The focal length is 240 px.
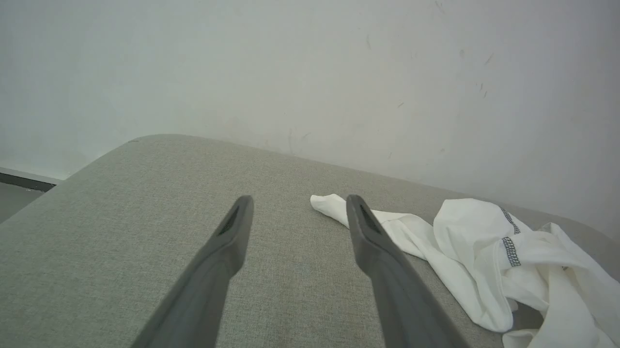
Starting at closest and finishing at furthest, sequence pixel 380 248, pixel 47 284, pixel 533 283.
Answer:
1. pixel 380 248
2. pixel 47 284
3. pixel 533 283

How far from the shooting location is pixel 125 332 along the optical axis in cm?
16.4

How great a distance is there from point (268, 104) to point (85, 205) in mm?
396

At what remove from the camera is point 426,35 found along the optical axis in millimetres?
475

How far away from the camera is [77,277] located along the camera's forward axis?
0.19 meters

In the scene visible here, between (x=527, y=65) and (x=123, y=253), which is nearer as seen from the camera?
(x=123, y=253)

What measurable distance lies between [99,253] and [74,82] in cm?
58.9

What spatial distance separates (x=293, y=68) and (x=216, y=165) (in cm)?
28.6

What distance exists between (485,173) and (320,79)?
51.3 centimetres

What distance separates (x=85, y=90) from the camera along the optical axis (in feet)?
1.86

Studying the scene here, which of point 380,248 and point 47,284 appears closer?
point 380,248

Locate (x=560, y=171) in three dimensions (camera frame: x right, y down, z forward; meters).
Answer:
(0.704, 0.004, 0.624)

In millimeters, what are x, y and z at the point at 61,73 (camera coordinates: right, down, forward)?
(-595, -236, 547)

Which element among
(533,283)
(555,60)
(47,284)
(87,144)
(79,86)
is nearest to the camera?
(47,284)

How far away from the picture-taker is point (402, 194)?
40.9 centimetres

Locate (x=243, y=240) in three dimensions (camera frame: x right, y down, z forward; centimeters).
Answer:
(-2.3, 2.6, 8.8)

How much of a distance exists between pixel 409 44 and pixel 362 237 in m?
0.53

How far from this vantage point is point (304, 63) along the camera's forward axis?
51.6cm

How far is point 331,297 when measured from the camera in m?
0.21

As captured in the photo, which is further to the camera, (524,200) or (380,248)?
(524,200)

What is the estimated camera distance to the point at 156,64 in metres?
0.53

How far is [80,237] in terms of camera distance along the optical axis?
0.22 m

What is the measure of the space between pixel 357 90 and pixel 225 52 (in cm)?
30.0
